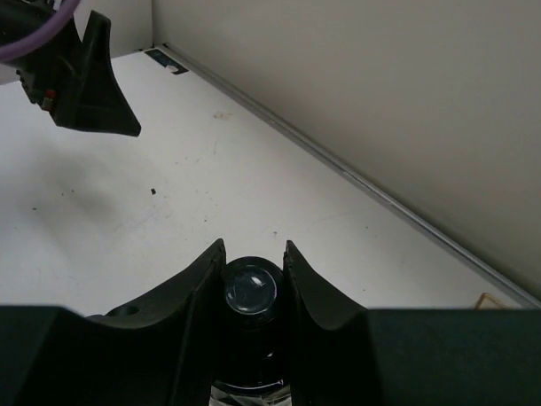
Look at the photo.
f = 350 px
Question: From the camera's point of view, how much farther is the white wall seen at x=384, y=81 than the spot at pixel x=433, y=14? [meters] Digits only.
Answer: 0.08

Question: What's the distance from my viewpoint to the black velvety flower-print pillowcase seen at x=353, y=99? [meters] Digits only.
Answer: not in this picture

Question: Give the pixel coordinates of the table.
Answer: x=207, y=187

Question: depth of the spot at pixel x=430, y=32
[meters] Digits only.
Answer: 0.43

